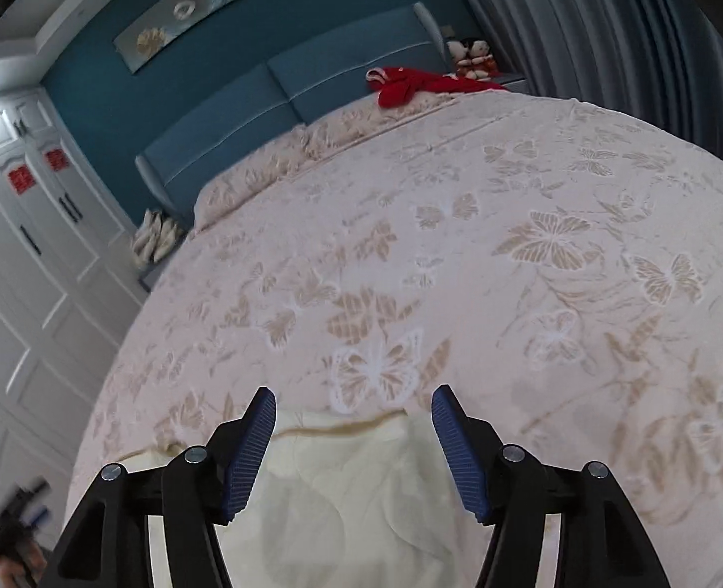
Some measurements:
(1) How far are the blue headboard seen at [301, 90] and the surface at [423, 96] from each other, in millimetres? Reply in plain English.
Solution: The segment joining the blue headboard seen at [301, 90] and the surface at [423, 96] has a length of 669 millimetres.
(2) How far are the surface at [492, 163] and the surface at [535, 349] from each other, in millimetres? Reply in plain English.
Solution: The segment joining the surface at [492, 163] and the surface at [535, 349] has a length of 464 millimetres.
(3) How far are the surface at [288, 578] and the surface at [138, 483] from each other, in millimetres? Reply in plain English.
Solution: The segment joining the surface at [288, 578] and the surface at [138, 483] has a length of 213 millimetres.
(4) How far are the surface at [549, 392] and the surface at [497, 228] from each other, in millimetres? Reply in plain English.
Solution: The segment joining the surface at [549, 392] and the surface at [497, 228] has a length of 261 millimetres.
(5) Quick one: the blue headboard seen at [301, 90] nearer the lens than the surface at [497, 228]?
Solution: nope
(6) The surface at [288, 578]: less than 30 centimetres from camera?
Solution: yep
